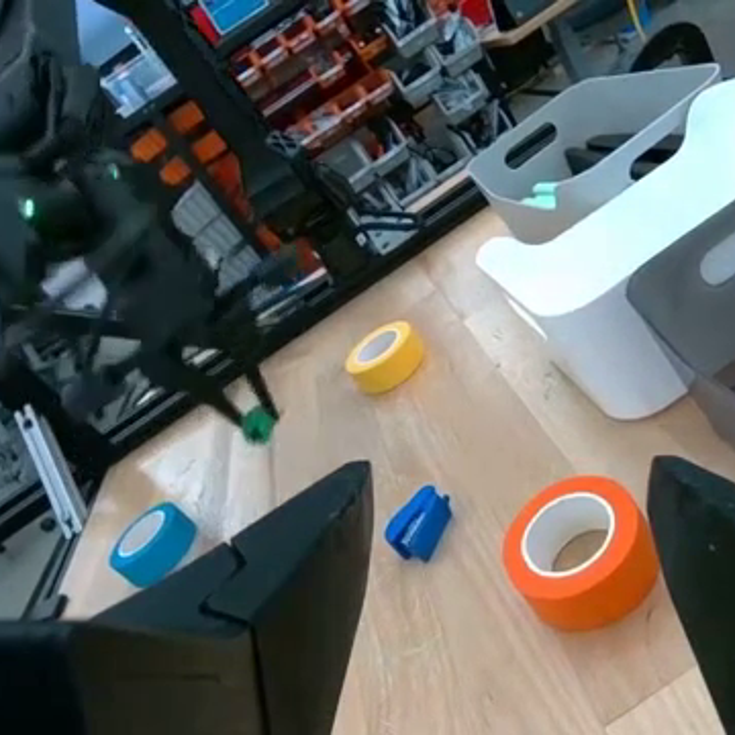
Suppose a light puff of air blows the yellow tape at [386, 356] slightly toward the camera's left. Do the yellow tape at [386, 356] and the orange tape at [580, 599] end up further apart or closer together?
further apart
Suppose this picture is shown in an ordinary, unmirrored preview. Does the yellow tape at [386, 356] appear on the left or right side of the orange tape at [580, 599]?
left
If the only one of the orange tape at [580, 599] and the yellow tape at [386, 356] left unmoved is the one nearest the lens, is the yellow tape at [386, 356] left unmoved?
no
